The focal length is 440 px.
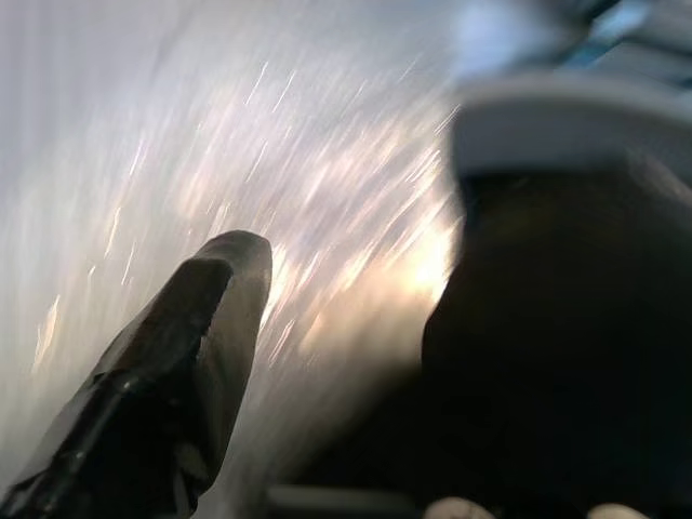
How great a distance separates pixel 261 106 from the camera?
5.35 inches

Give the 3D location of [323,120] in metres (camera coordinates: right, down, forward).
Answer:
(-0.008, -0.044, 0.143)

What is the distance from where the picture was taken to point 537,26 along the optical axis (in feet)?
0.837

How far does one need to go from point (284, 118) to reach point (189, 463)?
0.104 metres

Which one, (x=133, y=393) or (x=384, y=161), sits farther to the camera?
(x=384, y=161)

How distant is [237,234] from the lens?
9.4cm

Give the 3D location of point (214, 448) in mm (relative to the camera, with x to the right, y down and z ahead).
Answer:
(-21, 31, 69)

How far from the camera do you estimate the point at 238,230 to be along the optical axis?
0.313ft

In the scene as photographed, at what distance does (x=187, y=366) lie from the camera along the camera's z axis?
0.060 metres

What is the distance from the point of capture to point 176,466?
0.205ft

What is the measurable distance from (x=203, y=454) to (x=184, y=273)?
0.028m

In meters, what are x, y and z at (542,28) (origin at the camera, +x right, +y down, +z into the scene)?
(0.115, -0.133, 0.256)

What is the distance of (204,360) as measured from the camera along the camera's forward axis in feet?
0.208

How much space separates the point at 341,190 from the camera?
135mm

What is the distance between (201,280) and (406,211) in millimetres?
85

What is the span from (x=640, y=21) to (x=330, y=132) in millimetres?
213

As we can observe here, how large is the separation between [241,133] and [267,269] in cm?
5.5

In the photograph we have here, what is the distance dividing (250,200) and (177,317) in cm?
6.7

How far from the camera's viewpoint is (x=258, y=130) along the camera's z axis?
0.432 feet
